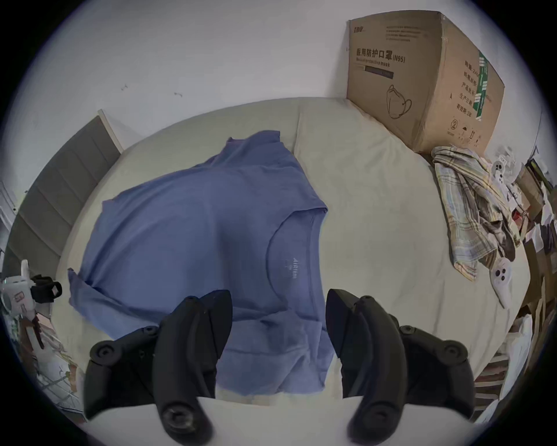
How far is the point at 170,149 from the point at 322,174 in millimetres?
555

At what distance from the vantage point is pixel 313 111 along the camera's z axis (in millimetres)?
544

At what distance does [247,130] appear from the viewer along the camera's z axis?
1.544 ft

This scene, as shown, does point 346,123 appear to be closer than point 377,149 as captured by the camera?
No

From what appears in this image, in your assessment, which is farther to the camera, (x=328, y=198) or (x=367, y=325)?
(x=328, y=198)

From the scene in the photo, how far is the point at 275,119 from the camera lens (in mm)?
511

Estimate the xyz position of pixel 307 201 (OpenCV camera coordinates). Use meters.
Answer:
(0.048, -0.036, 0.268)

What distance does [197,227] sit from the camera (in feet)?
0.839

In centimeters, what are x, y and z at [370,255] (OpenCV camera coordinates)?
(13.4, 4.7, 21.2)

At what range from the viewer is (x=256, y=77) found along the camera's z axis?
2.046 feet

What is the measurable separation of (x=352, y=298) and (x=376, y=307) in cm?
2.2

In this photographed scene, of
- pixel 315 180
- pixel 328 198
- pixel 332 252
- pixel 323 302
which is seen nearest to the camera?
pixel 323 302

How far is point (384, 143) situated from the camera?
387 mm

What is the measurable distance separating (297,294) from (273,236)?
0.284ft

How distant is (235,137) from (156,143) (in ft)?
1.619

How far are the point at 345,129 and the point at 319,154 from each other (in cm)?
18.8

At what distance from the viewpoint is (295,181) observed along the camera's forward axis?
297mm

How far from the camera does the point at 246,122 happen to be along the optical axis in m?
0.520

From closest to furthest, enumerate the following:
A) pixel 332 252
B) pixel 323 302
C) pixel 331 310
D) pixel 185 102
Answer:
1. pixel 331 310
2. pixel 323 302
3. pixel 332 252
4. pixel 185 102

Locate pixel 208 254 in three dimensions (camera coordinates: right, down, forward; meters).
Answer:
(-0.104, 0.047, 0.228)

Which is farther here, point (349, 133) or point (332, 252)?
point (349, 133)

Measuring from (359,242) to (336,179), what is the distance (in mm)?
138

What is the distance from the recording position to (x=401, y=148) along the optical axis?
37.6 centimetres
